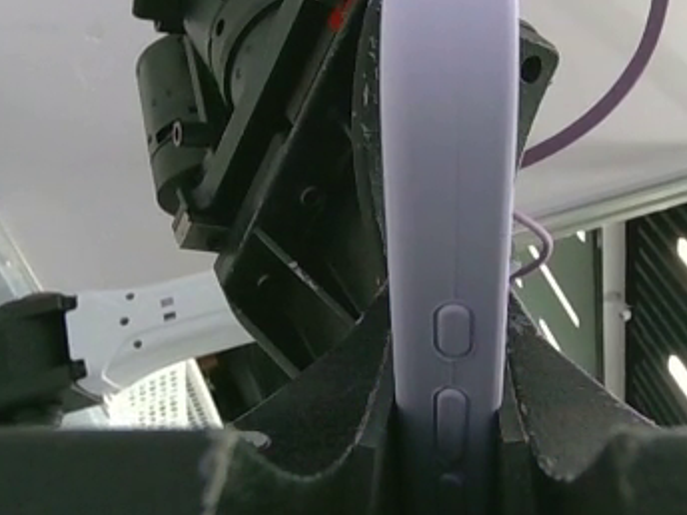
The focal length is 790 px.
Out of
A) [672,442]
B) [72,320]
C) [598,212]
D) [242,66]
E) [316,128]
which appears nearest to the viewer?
[672,442]

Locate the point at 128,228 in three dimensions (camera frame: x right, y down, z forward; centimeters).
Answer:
(-23.0, -3.3, 89.2)

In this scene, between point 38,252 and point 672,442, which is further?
point 38,252

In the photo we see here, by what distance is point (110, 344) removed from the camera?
553 mm

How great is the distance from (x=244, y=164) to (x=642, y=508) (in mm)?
217

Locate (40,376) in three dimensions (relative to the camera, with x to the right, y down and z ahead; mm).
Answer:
(-194, 76, 548)

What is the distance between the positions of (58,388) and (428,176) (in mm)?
516

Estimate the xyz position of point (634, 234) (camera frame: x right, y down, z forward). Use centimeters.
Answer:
(141.2, -10.8, 367.3)

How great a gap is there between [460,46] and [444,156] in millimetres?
11

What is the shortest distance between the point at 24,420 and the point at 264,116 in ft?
1.290

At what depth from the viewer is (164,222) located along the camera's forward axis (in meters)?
0.894

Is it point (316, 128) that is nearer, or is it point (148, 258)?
point (316, 128)

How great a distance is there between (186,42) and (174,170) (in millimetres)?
65

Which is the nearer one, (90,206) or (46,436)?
(46,436)

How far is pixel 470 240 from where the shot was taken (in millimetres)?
78

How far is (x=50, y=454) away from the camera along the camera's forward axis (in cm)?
3.7

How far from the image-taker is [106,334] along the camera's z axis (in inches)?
21.89

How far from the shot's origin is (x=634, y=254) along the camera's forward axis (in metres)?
3.732

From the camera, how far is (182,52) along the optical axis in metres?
0.351

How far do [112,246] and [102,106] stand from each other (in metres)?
0.173

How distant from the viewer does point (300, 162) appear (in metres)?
0.219

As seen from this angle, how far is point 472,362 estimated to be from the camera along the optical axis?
0.280ft

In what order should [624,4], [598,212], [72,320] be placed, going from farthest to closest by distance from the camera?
1. [598,212]
2. [624,4]
3. [72,320]
